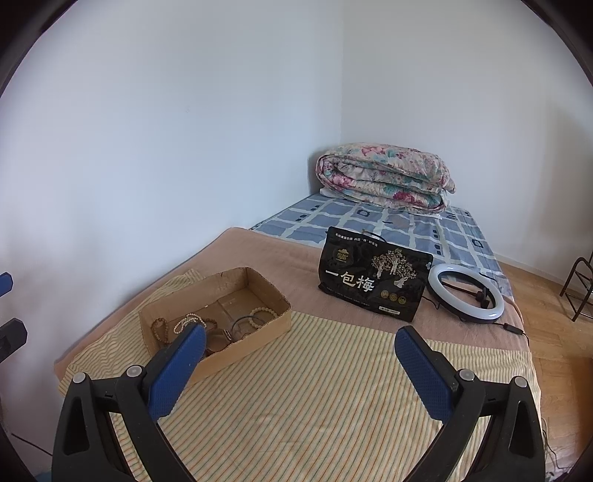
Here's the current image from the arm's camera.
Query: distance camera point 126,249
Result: About 44.7 cm.
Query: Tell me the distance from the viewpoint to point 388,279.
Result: About 44.1 cm.
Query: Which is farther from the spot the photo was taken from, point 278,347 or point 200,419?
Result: Point 278,347.
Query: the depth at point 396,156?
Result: About 97.0 cm.
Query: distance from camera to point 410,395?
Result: About 28.6 cm.
